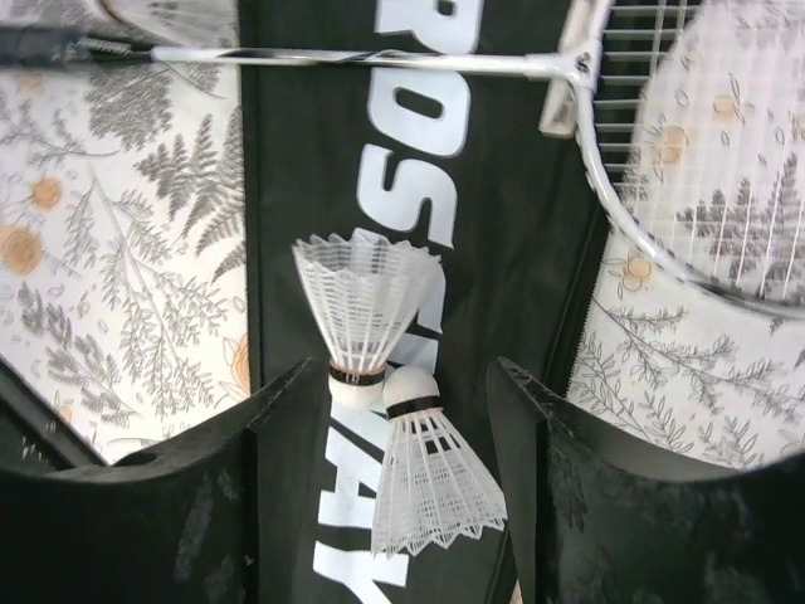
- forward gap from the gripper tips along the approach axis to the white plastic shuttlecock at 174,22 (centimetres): 21.2
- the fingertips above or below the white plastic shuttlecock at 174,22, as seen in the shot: below
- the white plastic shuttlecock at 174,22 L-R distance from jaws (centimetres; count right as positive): -12.6
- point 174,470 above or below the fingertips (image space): below
